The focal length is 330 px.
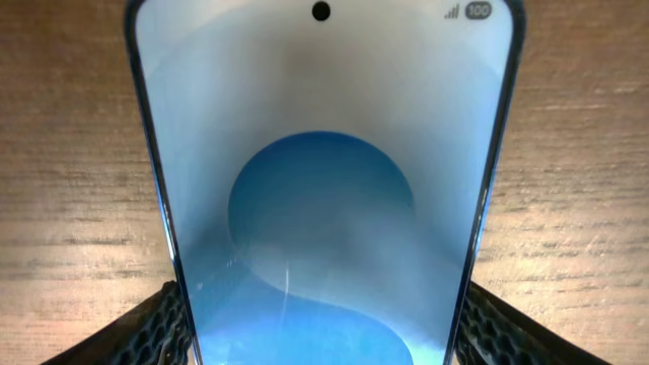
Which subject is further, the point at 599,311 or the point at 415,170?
the point at 599,311

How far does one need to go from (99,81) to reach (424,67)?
2.84 inches

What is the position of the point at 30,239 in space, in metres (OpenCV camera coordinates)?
(-0.083, 0.016, 0.092)

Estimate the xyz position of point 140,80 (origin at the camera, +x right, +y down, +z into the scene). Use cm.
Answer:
(-3.6, -2.0, 6.4)

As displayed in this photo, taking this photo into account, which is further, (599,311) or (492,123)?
(599,311)

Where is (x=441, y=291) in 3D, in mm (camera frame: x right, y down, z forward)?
(30, 28, 85)

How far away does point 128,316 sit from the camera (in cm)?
7.1

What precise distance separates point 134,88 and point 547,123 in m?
0.098

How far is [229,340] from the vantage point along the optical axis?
92mm

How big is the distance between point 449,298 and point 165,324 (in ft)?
0.236

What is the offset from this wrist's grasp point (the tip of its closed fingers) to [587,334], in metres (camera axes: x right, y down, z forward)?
(0.085, 0.015, 0.009)

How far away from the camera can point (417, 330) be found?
0.090 meters

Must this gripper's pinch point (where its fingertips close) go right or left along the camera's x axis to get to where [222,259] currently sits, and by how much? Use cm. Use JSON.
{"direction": "left", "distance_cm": 2.4}

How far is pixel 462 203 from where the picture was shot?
7.5 cm

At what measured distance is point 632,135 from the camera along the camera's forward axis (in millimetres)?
79

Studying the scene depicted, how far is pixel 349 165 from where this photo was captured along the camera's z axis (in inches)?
2.86

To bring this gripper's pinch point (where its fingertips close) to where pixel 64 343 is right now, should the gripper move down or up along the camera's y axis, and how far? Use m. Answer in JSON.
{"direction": "down", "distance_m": 0.019}

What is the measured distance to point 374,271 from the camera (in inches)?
3.27

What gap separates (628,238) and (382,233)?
0.235 feet

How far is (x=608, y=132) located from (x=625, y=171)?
0.013m

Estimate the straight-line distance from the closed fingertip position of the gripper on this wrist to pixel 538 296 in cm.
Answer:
6.6

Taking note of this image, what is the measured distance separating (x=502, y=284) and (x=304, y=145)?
0.073 m

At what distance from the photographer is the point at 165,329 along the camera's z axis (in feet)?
0.262

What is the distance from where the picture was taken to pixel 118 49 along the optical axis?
0.238 feet
